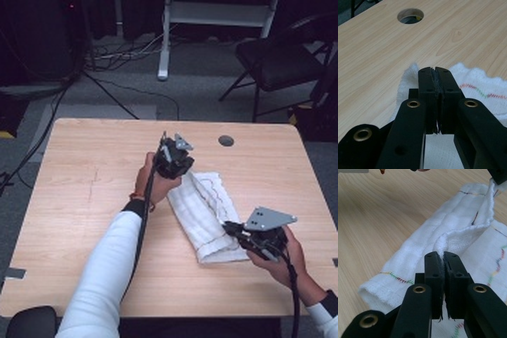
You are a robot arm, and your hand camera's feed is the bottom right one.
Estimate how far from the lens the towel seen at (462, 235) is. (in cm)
About 16.1 centimetres from the camera.
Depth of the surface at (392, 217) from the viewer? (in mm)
Estimated at 259 millimetres.
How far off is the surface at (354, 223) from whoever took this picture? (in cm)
Close to 24.0 centimetres.
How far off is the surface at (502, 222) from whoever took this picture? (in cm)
29.4 centimetres or so.
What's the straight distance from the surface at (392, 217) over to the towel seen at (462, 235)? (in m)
I'd say 0.141 metres.
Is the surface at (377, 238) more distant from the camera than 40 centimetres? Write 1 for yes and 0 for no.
0
